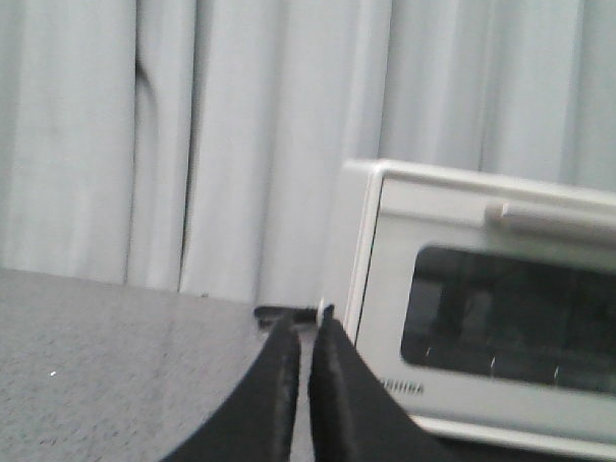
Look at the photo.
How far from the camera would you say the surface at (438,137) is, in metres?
Maybe 0.665 metres.
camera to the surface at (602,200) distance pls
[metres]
It's 0.352 metres away.
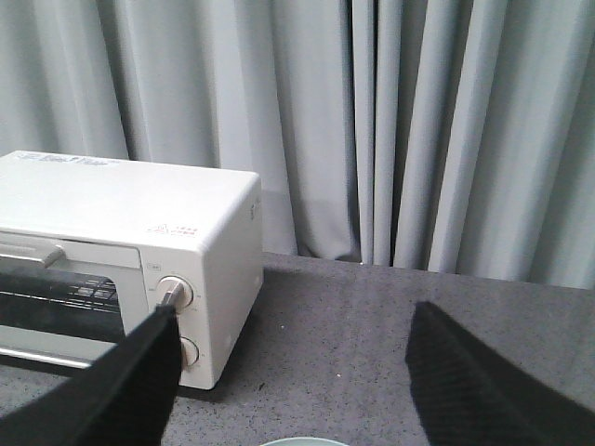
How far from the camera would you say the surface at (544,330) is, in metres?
Maybe 0.620 metres.
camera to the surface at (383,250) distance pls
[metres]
It's 0.765 metres away.
